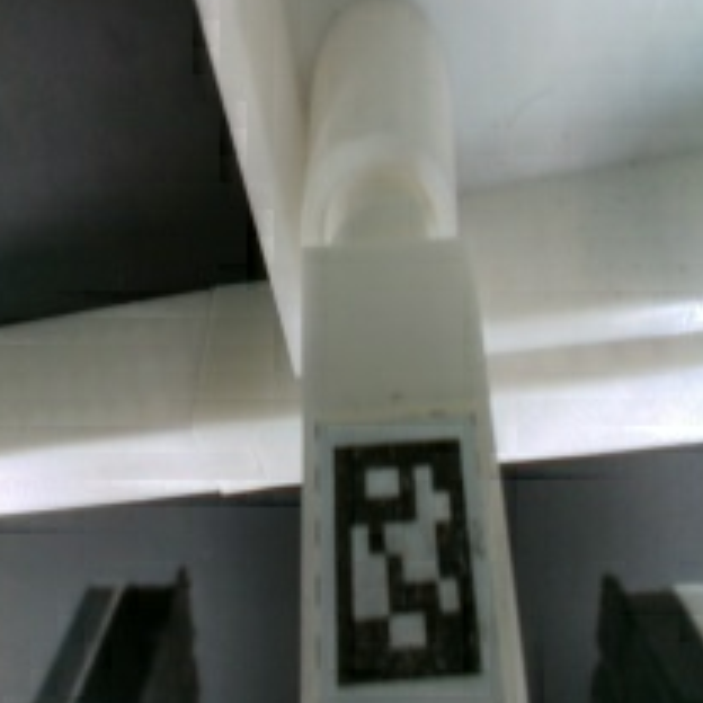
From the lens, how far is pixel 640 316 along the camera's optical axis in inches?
4.90

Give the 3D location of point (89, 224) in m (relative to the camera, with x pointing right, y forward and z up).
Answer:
(-0.077, 0.158, 0.021)

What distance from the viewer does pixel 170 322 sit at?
6.54 inches

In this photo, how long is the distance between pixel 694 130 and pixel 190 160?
0.128 m

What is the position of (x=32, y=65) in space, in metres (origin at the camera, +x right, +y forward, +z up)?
(-0.079, 0.133, 0.040)

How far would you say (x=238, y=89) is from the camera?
3.91 inches

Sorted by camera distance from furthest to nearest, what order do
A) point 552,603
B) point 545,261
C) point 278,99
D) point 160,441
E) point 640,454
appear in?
point 552,603
point 640,454
point 160,441
point 545,261
point 278,99

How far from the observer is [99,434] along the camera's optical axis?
0.158 metres

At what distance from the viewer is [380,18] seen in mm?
113

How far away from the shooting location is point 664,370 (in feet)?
0.419

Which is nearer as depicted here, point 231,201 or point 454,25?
point 454,25

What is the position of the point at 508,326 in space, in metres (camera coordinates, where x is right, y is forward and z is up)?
(0.039, 0.131, 0.004)

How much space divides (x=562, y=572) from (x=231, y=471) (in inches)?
6.64

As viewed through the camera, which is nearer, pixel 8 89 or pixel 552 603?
pixel 8 89

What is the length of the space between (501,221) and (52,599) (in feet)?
0.903

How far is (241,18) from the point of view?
96 mm

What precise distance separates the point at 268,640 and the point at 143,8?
0.233 m

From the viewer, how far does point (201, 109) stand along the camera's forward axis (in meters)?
0.137

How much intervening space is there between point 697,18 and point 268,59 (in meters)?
0.093

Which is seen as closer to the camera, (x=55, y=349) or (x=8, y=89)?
(x=8, y=89)

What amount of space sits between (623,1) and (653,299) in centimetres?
3.9

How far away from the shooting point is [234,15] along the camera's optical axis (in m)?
0.094

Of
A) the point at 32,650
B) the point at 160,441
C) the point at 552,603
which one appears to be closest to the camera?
the point at 160,441
